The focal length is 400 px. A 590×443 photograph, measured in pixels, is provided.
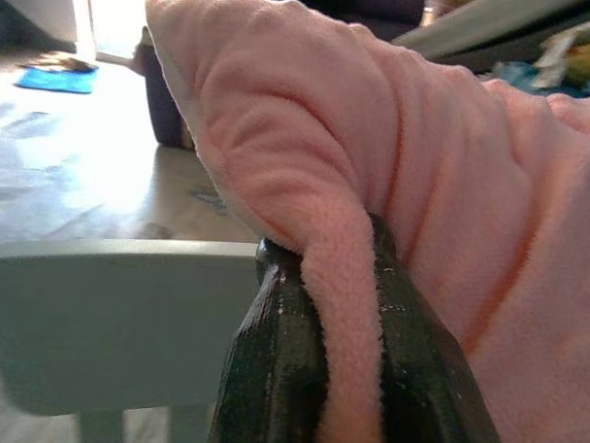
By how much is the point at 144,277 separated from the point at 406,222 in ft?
1.01

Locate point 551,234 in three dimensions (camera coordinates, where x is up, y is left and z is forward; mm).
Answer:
(-3, -61, 92)

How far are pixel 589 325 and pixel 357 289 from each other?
6.4 centimetres

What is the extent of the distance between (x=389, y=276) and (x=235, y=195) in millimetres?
39

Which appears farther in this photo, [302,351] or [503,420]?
[503,420]

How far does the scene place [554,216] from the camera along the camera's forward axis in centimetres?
9.4

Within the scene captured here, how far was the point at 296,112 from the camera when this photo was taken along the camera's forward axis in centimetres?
9.0

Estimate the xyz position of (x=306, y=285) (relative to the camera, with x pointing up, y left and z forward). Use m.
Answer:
(-0.010, -0.002, 0.064)

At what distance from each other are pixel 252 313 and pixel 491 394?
55mm

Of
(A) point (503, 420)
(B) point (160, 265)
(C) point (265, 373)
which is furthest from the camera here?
(B) point (160, 265)

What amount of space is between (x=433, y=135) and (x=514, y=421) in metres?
0.07

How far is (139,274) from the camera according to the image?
13.86 inches

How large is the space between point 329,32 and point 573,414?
10.5 cm

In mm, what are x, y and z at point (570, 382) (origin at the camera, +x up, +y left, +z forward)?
(-34, -59, 83)

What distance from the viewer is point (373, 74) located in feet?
0.34

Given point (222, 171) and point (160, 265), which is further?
point (160, 265)

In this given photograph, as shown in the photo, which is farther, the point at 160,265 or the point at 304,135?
the point at 160,265

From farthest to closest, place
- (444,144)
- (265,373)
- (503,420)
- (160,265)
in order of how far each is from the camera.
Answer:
(160,265)
(444,144)
(503,420)
(265,373)

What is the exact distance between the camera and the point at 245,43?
10.1 cm

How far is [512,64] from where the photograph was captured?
0.93 meters

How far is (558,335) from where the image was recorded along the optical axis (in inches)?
3.39

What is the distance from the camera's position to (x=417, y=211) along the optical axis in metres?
0.10

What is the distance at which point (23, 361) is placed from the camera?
14.68 inches
